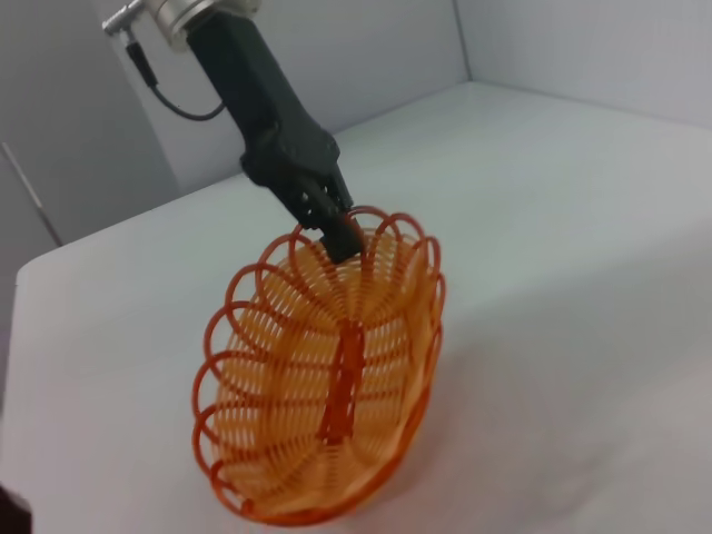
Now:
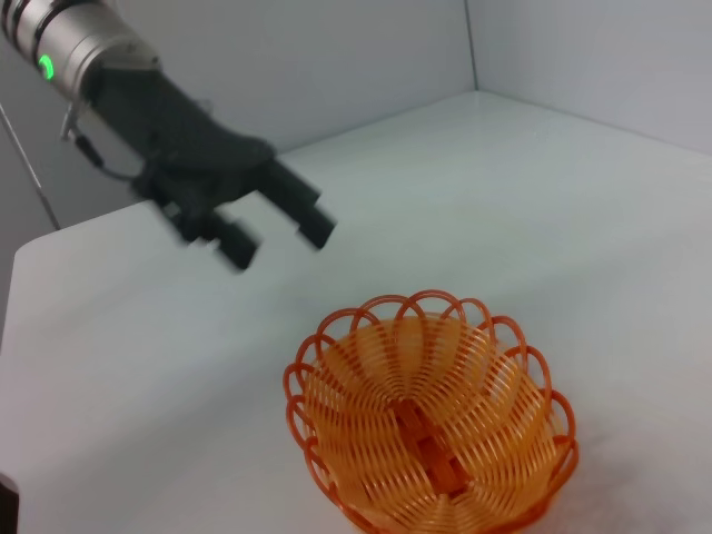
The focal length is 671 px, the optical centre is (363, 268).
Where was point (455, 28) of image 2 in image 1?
[444, 20]
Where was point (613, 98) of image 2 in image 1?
[607, 78]
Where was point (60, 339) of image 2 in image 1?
[65, 354]
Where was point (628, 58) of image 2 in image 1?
[619, 36]
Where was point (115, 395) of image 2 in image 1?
[122, 406]
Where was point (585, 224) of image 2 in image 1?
[586, 205]
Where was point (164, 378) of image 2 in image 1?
[170, 386]
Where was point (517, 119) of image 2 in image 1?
[513, 106]
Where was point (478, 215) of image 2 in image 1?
[478, 203]
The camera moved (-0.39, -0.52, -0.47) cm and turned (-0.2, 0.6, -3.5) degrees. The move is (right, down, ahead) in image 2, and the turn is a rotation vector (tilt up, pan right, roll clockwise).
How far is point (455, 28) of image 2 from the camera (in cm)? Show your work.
Match in image 1: (444, 20)
Lens distortion: small
With the camera's turn undone = (444, 20) rotated by (0.2, -0.6, 3.5) degrees = (452, 23)
Shift in y = 23 - 28 = -5 px, too small to triangulate
Depth by eye ~ 81.7 cm
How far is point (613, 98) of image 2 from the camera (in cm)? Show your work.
Match in image 1: (607, 78)
Lens distortion: small
With the camera's turn undone = (607, 78) rotated by (0.2, -0.6, 3.5) degrees = (610, 91)
Shift in y = 91 - 98 = -7 px, too small to triangulate
Depth by eye ~ 62.1 cm
